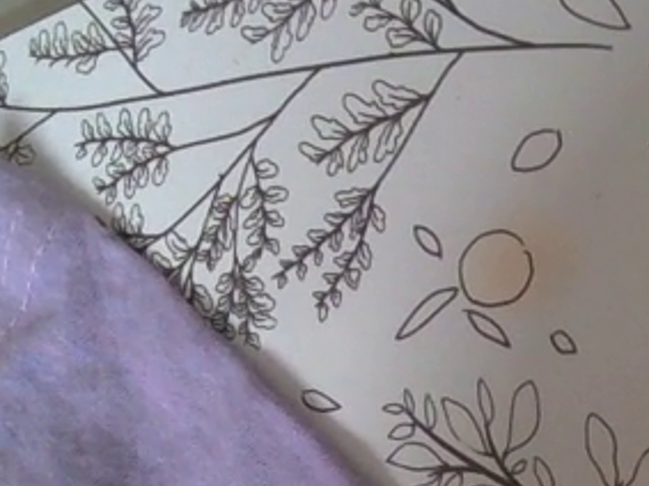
- farther one between the point at column 363, row 157 and the point at column 24, row 361: The point at column 24, row 361.
- distance from camera to the point at column 542, row 354: 95 mm.
- the point at column 8, row 237 depth: 144 mm.
